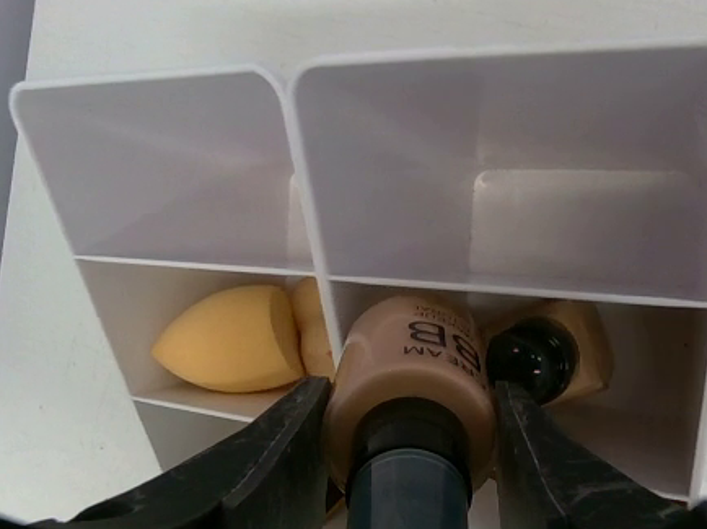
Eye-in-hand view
the beige egg-shaped sponge near <230, 342> measured length ... 5 centimetres
farther from camera (the white compartmented plastic box vs the tan black-capped bottle near <408, 430>) ... the white compartmented plastic box
the beige egg-shaped sponge near <230, 342> depth value ... 23 centimetres
the beige egg-shaped sponge near <230, 342> aperture needed ... 4 centimetres
